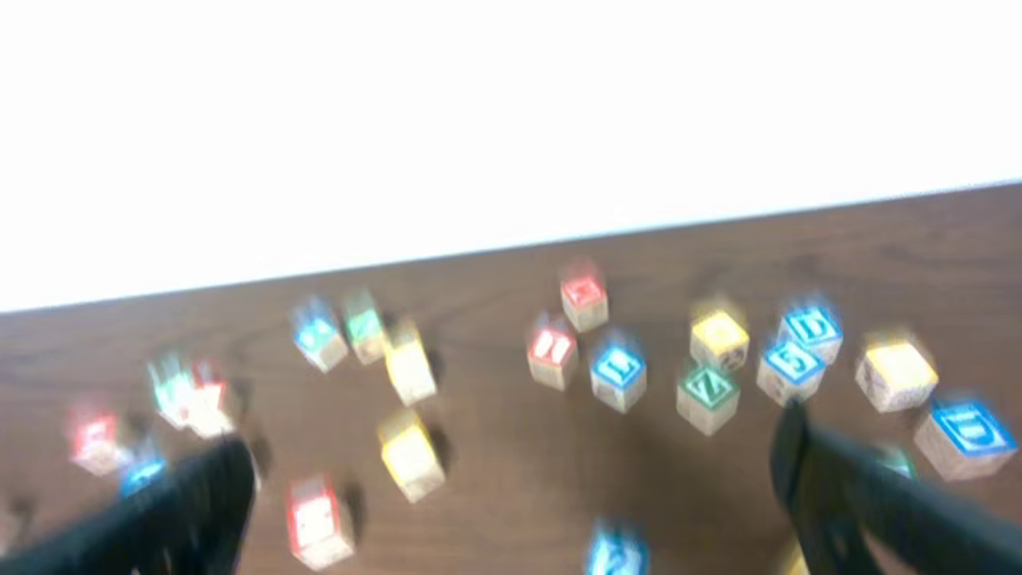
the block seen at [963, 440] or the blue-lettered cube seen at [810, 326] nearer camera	block
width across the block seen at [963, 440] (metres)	0.051
